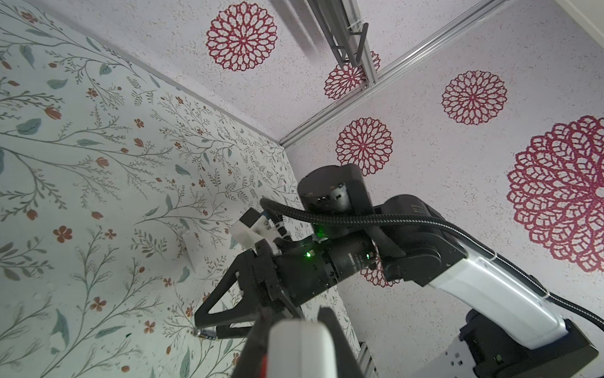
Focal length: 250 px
[INFO] closer: the spot at (x=223, y=243) or the spot at (x=361, y=88): the spot at (x=223, y=243)
[INFO] more remote of the spot at (x=253, y=308) and the spot at (x=567, y=348): the spot at (x=567, y=348)
[INFO] the spot at (x=571, y=72) depth from viewpoint: 27.1 in
[INFO] the spot at (x=201, y=271) ↔ the spot at (x=571, y=72) distance: 41.3 in
[INFO] camera-to-spot at (x=71, y=248) distance: 10.4 in
[INFO] the spot at (x=201, y=271) depth: 15.6 in
